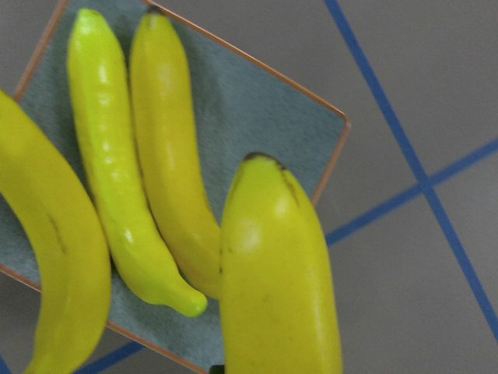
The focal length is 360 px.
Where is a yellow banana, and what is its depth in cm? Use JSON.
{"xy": [277, 304], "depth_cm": 11.5}
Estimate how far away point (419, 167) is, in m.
0.28
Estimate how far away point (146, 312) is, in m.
0.25
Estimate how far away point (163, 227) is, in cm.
21.9
